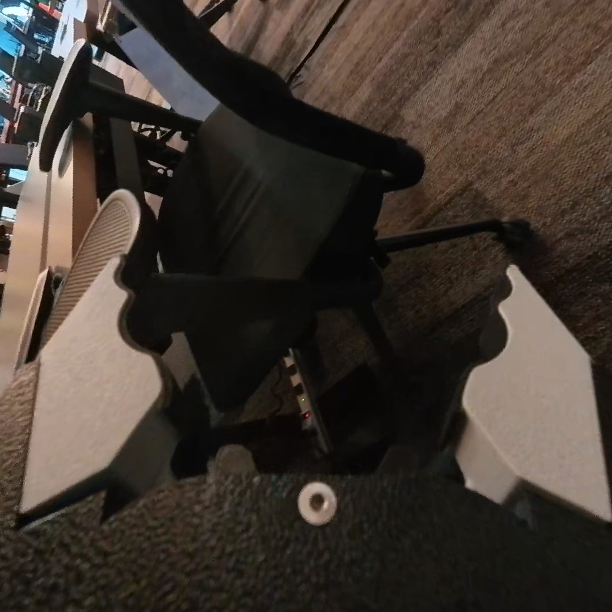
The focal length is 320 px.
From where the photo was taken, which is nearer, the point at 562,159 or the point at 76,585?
the point at 76,585

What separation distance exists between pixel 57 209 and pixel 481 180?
0.856 metres

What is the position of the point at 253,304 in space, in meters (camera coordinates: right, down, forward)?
(-0.049, -0.005, 0.304)

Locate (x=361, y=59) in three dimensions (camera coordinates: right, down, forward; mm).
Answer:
(186, -828, 1003)

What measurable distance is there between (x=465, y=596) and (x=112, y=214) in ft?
0.827

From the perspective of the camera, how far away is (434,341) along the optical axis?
76.7 centimetres

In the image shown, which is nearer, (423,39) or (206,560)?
(206,560)

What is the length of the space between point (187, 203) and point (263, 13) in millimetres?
1463

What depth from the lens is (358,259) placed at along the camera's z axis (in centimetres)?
43.7

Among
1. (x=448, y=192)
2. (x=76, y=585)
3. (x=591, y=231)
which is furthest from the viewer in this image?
(x=448, y=192)

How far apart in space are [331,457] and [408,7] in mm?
1342

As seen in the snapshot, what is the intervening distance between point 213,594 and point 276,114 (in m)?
0.292

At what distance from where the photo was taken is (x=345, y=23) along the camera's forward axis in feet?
3.517

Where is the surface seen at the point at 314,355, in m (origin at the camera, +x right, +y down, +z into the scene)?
(0.028, 0.143, 1.026)

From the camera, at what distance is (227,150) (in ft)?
1.952

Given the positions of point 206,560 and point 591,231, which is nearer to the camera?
point 206,560

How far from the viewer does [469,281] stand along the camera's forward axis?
2.362ft

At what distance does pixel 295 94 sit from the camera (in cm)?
122.8

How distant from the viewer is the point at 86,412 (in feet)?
0.229

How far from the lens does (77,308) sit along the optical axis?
97 mm

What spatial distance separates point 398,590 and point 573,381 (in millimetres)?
61

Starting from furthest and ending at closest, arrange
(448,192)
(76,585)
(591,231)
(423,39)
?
1. (423,39)
2. (448,192)
3. (591,231)
4. (76,585)

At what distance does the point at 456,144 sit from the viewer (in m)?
0.763
